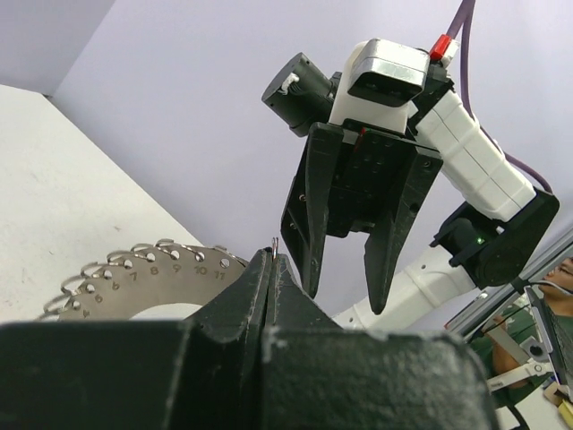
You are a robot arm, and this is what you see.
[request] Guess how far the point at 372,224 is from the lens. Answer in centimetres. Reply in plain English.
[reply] The point at 372,224 has a depth from the camera of 30.3 cm.
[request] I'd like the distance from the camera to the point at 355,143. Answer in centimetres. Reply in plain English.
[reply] From the viewpoint of this photo, the point at 355,143 is 26.4 cm away.
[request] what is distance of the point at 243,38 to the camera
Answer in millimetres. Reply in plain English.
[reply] The range from the camera to the point at 243,38 is 735 mm.
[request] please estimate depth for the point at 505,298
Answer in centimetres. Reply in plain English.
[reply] Along the camera's viewing axis, the point at 505,298 is 71.2 cm out.
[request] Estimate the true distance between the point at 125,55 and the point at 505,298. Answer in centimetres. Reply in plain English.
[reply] Straight-line distance, the point at 125,55 to the point at 505,298: 96.5 cm.
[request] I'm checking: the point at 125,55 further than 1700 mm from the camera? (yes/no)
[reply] No.
